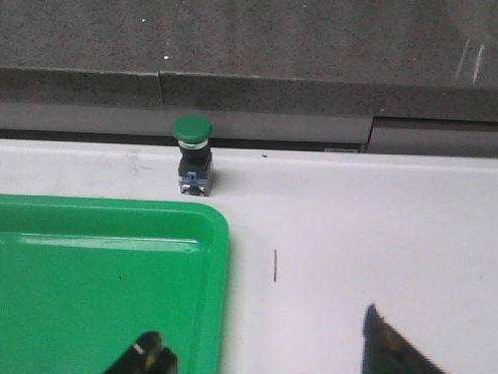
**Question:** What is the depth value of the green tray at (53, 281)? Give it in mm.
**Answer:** 432 mm

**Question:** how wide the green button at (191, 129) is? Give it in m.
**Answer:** 0.037 m

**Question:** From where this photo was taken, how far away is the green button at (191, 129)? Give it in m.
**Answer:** 0.467 m

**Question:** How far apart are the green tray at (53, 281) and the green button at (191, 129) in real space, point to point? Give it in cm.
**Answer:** 18.4 cm

